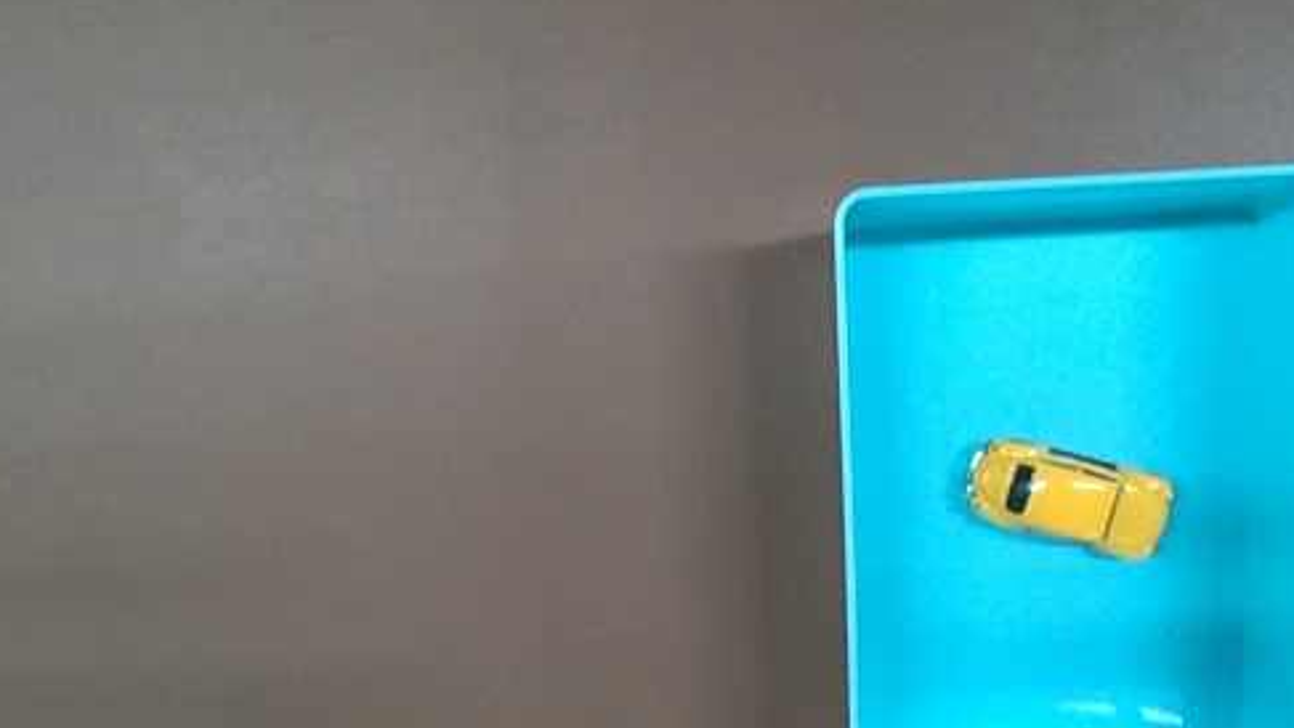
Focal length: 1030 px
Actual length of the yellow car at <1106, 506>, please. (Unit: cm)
I'd put the yellow car at <1106, 506> at 10.2cm.
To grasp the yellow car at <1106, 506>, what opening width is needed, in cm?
I'd put it at 4.3cm.
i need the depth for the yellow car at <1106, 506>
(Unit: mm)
Roughly 531mm.
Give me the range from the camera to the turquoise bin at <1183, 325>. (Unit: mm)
Approximately 547mm.
